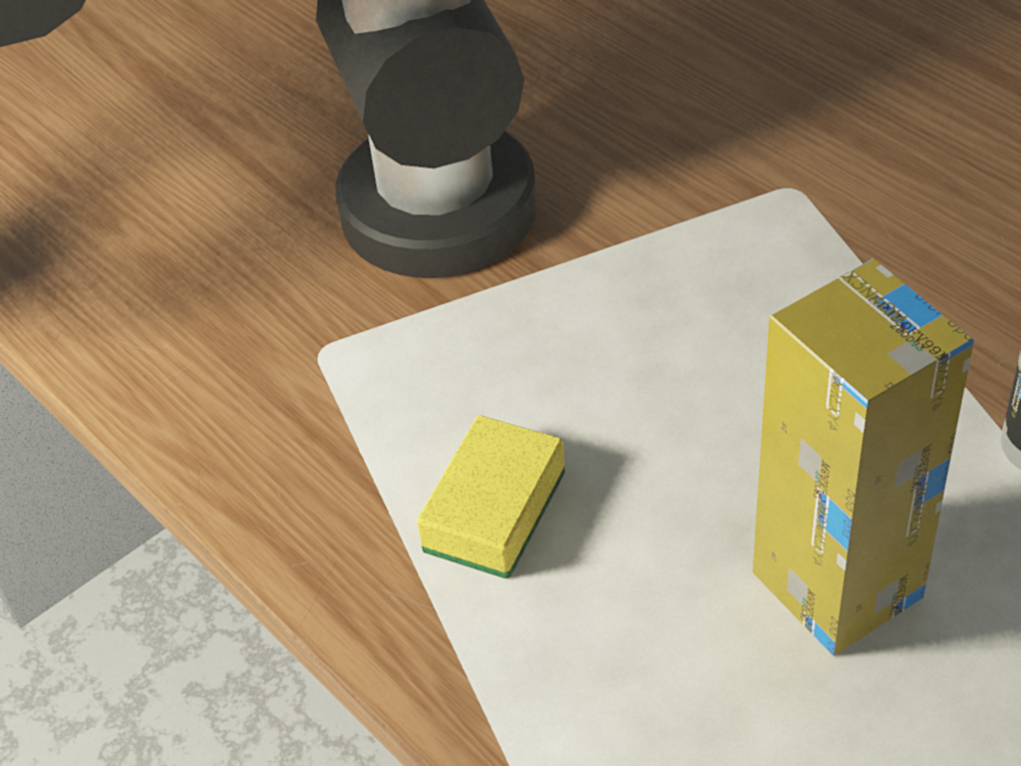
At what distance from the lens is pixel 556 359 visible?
1091 mm

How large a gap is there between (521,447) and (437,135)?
0.696 ft

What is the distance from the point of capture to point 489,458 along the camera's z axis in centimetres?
99.8

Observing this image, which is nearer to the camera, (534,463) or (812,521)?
(812,521)

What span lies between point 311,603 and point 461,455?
0.403 feet

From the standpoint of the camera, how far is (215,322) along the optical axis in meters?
1.14

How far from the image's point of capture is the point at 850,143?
1213mm

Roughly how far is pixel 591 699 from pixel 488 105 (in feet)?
1.25

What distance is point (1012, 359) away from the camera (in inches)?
41.92

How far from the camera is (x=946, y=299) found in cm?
110.3

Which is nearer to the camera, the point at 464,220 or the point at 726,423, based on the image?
the point at 726,423

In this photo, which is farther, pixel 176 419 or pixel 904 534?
pixel 176 419

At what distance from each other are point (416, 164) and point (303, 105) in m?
0.24

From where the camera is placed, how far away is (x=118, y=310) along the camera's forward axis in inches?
45.23

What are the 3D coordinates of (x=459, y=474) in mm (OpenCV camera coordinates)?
(-30, 53, 991)

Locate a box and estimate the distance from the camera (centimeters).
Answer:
(855, 451), 80.1 centimeters

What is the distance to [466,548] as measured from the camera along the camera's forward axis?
970 millimetres

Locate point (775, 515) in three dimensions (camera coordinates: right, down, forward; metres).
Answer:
(0.142, 0.071, 0.908)
